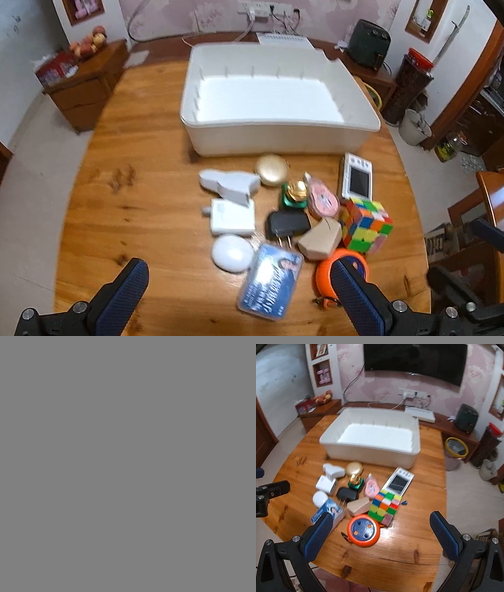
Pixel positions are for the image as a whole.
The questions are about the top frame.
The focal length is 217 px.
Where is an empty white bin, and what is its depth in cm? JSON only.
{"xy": [283, 103], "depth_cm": 39.8}
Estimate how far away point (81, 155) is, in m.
1.122
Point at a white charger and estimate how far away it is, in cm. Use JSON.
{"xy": [233, 216], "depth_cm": 27.4}
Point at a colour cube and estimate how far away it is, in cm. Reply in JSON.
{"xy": [366, 224], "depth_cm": 23.2}
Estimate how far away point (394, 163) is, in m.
0.354
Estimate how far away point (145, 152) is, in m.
0.343
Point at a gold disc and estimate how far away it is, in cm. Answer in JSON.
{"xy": [272, 174], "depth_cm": 31.3}
